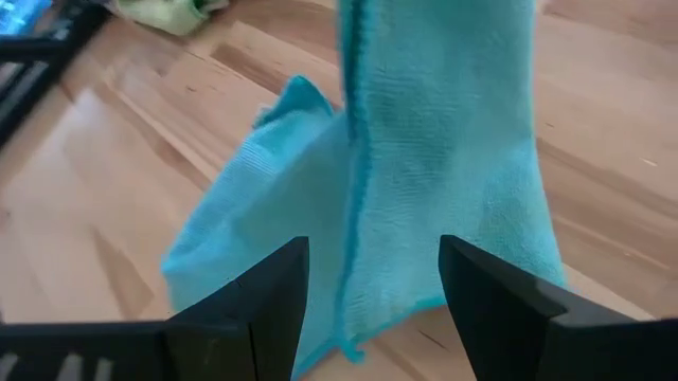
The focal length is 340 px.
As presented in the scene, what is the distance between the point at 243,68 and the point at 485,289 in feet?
0.949

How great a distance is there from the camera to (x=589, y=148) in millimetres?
179

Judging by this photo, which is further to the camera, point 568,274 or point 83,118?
point 83,118

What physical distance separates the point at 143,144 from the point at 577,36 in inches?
13.88

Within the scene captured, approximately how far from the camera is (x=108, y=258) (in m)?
0.287

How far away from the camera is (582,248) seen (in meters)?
0.165

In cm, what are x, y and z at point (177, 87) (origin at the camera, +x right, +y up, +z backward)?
(-16.3, 10.1, -33.0)

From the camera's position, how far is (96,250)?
0.972ft

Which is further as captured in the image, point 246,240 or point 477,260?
point 246,240

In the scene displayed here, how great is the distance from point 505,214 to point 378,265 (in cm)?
7.0

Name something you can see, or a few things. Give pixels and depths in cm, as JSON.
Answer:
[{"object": "hanging blue towel", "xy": [445, 159], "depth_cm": 17.4}]

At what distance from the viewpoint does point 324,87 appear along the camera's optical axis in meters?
0.261

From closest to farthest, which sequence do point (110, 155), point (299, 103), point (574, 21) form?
point (574, 21)
point (299, 103)
point (110, 155)

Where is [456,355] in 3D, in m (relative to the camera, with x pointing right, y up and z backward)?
(0.056, -0.082, -0.170)

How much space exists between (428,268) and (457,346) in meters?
0.041

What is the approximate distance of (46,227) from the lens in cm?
33.6

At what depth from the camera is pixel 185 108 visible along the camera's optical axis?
0.315 metres

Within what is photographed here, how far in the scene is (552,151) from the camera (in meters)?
0.185
